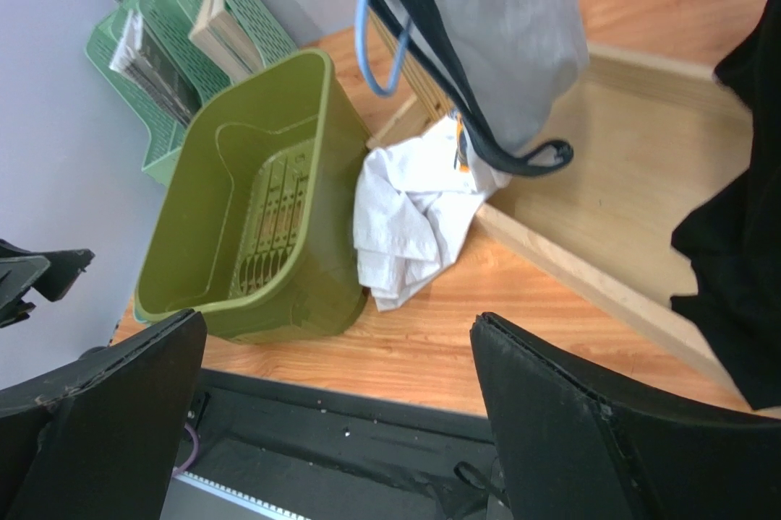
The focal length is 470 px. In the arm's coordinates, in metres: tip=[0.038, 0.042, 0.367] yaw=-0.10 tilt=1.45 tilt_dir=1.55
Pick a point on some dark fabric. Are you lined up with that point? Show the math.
Dark fabric: pixel (761, 210)
Spot straight below the gripper: (549, 457)
Gap right in the image ≈ 0.183 m
Gap up in the image ≈ 0.125 m
Image right, in the arm's axes = (cos(yaw), sin(yaw)) = (cos(-0.10), sin(-0.10)) = (0.995, -0.100)
Image up, in the arm's axes = (-sin(yaw), cos(yaw)) = (0.100, 0.995)
Move = gap right × image right + gap up × image up = 0.183 × (0.995, -0.100) + 0.125 × (0.100, 0.995) = (0.195, 0.106) m
Goal = tip + move = (0.038, 0.042) + (0.195, 0.106) = (0.233, 0.148) m
Length of the move = √(0.195² + 0.106²) = 0.222 m
Lined up (within 0.02 m)? 0.222 ≥ 0.02, so no
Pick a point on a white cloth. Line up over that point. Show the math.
White cloth: pixel (419, 197)
Spot straight below the gripper: (549, 457)
Gap right in the image ≈ -0.073 m
Gap up in the image ≈ 0.286 m
Image right, in the arm's axes = (cos(yaw), sin(yaw)) = (cos(-0.10), sin(-0.10)) = (0.995, -0.100)
Image up, in the arm's axes = (-sin(yaw), cos(yaw)) = (0.100, 0.995)
Move = gap right × image right + gap up × image up = -0.073 × (0.995, -0.100) + 0.286 × (0.100, 0.995) = (-0.044, 0.292) m
Goal = tip + move = (0.038, 0.042) + (-0.044, 0.292) = (-0.006, 0.334) m
Length of the move = √((-0.044)² + 0.292²) = 0.295 m
Already lined up (within 0.02 m)? 0.295 ≥ 0.02, so no
